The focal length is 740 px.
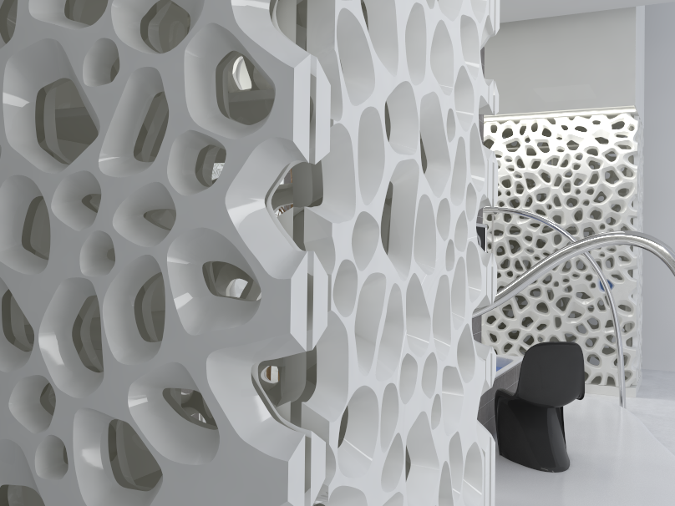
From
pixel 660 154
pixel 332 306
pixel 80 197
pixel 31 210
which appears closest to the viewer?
pixel 332 306

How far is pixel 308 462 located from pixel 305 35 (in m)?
0.70

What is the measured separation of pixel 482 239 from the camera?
16.6ft

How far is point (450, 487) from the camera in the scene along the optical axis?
1.78 meters

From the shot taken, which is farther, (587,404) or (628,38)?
(628,38)

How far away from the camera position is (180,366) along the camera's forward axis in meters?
1.14

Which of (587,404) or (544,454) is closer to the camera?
(544,454)

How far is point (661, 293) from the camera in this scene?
10.1 m

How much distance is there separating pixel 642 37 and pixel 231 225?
9.03 m

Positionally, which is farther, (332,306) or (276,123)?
(332,306)

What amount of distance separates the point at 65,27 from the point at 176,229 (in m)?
0.41

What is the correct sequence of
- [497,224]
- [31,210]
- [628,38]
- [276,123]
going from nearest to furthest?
[276,123] < [31,210] < [628,38] < [497,224]

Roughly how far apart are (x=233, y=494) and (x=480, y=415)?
14.3ft

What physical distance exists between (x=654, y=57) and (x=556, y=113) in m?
2.70

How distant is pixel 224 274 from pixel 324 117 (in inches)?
55.5

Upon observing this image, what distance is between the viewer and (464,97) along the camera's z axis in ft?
6.31

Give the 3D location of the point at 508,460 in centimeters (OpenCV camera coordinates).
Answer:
(115, 140, 505)

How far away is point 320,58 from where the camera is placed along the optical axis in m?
1.18

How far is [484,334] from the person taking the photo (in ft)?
28.9

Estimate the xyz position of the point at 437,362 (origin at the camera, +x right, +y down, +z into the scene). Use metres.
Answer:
(0.22, 0.25, 1.67)

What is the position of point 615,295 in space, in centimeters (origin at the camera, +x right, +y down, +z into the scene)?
(305, 46, 820)

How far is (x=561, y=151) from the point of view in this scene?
902 centimetres

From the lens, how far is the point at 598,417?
644 centimetres
